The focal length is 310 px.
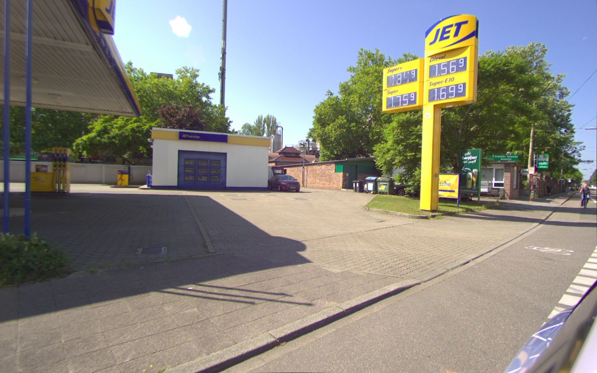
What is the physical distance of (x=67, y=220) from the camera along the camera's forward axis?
26.6ft

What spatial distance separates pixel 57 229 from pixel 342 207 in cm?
1113

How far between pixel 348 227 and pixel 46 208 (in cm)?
963

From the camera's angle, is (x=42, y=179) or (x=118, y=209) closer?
(x=118, y=209)

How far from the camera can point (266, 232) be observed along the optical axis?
797 cm

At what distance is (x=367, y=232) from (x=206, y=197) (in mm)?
11642

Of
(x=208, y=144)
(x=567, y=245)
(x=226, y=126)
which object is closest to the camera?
(x=567, y=245)

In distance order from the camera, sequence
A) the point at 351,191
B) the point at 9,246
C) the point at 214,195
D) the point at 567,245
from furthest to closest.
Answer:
the point at 351,191 → the point at 214,195 → the point at 567,245 → the point at 9,246

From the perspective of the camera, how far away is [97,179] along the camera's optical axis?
32761 mm

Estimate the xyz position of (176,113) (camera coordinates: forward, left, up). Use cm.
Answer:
(3762, 1435, 808)

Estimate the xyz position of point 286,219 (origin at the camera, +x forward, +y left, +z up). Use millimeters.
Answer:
(10246, 256, -1185)

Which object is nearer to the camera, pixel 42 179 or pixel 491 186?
pixel 42 179

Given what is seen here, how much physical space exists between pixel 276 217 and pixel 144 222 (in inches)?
165

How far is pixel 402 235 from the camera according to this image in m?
8.46

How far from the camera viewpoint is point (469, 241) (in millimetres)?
8110

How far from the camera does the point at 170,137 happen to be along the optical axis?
23584 millimetres

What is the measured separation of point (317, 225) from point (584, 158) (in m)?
102

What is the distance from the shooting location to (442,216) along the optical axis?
40.4 ft

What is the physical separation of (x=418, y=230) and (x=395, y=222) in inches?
54.9

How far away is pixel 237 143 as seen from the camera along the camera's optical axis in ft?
83.7

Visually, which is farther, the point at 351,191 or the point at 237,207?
the point at 351,191

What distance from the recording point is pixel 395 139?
19.7m

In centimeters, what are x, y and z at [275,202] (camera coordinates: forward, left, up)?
(1631, 101, -101)
